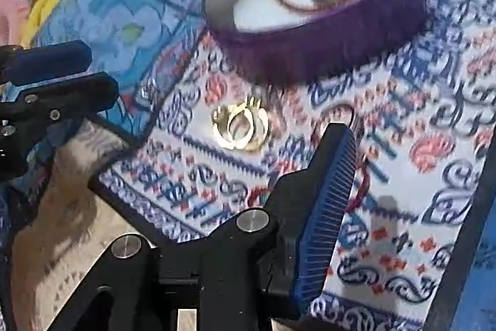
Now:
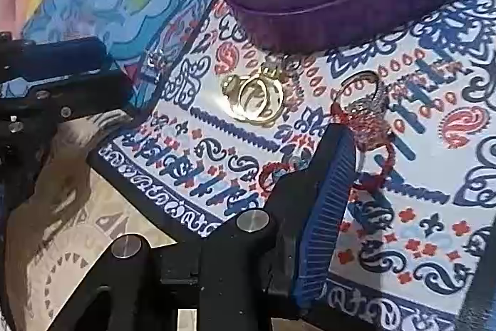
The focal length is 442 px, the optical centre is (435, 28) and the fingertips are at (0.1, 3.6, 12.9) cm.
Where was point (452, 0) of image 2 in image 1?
[423, 32]
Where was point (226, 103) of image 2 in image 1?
[216, 132]
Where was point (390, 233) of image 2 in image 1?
[365, 250]
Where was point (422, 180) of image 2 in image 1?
[394, 201]
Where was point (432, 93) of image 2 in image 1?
[403, 121]
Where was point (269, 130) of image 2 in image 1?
[256, 157]
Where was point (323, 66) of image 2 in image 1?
[304, 97]
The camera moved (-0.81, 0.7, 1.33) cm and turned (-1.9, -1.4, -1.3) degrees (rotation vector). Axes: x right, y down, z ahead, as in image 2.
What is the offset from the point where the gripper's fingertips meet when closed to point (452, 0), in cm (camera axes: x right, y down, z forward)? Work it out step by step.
Same point in image 1: (423, 32)
Lens distortion: small
Corrected for the turn = (423, 32) rotated by (1.9, 1.4, 1.3) degrees = (434, 17)
Parallax in x = 434 - 452 = -18 px
Pixels from centre = 434 - 435 = -1 px
Depth = (focal length × move right - pixels from centre × move ahead) / parallax = (442 × (-0.81) - (-1) × 1.33) / (-18) = (-358.02 - (-1.33)) / (-18) = -356.69 / (-18) = 19.8 cm
Right of the camera = (x - centre x) × depth / focal length = (452 - 435) × 19.8 / 442 = 0.8 cm
Down from the camera = (y - centre y) × depth / focal length = (0 - 28) × 19.8 / 442 = -1.3 cm
From the fingertips = (right, down, depth) - fingertips = (0.8, -1.3, 19.8) - (0.1, 3.6, 12.9) = (0.7, -4.9, 6.9) cm
Is that point where the fingertips would close? no
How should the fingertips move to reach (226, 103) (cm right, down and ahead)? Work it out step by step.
Same point in image 1: (216, 132)
Lens distortion: too large to triangulate
Depth ≈ 16.7 cm
Right of the camera ≈ -8.7 cm
Down from the camera ≈ 3.1 cm
From the fingertips = (right, down, depth) - fingertips = (-8.7, 3.1, 16.7) - (0.1, 3.6, 12.9) = (-8.8, -0.5, 3.8) cm
Is that point where the fingertips would close? no
